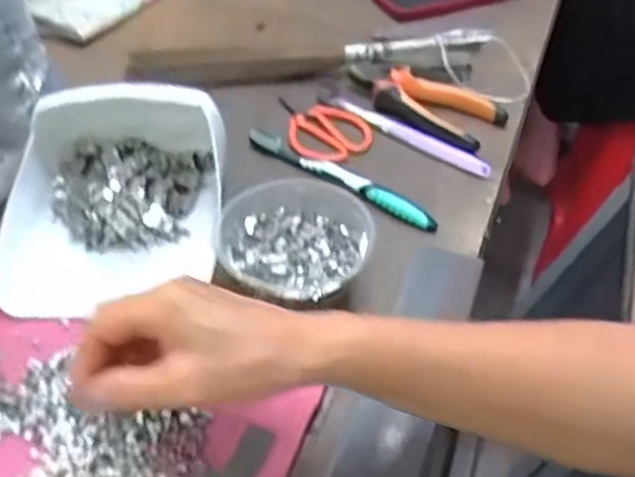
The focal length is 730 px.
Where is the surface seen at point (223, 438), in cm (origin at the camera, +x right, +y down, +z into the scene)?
(-5.4, 11.4, 41.8)

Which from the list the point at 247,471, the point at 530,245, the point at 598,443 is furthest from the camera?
the point at 530,245

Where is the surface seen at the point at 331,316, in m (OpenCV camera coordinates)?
(0.007, 0.039, 0.370)

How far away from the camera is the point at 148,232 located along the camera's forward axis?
540 millimetres

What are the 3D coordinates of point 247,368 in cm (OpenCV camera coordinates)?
(-3.3, 6.2, 34.8)

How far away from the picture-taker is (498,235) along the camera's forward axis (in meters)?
1.46

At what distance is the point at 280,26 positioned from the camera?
80.9 cm

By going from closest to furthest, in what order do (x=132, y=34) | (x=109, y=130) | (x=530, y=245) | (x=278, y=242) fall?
(x=278, y=242) < (x=109, y=130) < (x=132, y=34) < (x=530, y=245)

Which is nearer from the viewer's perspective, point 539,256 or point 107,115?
point 107,115

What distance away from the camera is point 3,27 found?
23.13 inches

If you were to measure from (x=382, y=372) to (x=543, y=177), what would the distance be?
3.624ft

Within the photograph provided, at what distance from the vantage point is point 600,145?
1556mm

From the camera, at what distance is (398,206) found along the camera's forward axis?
0.57 m

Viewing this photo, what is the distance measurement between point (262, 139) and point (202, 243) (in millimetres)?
127

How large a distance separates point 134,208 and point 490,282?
3.299 ft

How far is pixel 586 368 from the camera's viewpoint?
0.36 meters

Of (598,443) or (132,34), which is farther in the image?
(132,34)

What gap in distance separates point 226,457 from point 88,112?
28.2cm

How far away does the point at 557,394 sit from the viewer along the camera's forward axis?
0.36 m

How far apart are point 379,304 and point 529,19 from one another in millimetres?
453

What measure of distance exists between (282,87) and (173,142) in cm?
15.3

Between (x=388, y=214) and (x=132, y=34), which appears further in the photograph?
(x=132, y=34)

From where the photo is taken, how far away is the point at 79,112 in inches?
21.38
